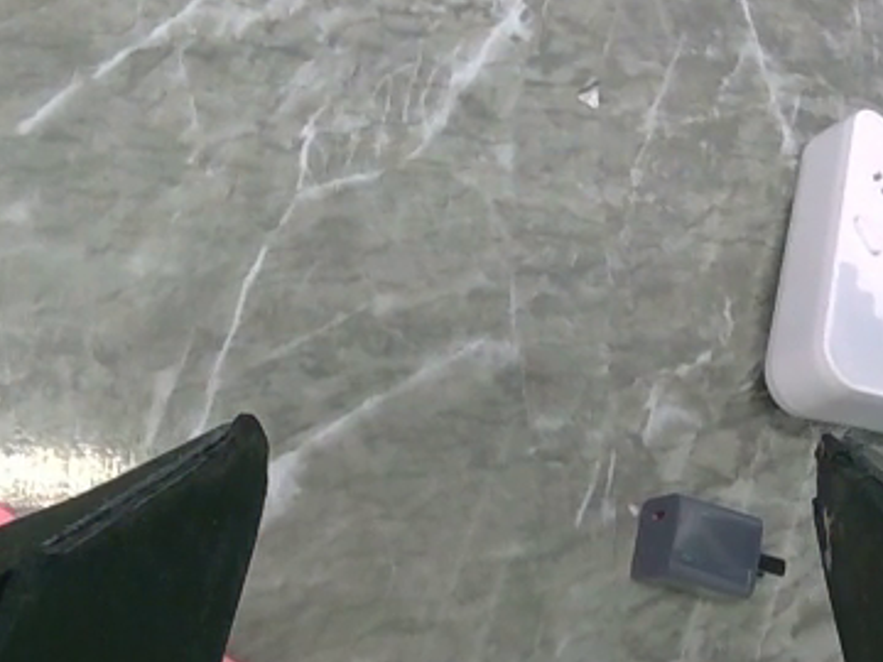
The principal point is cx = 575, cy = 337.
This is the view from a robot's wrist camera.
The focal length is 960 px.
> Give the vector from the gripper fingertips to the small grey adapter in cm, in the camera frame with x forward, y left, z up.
(16.3, -4.5, -5.0)
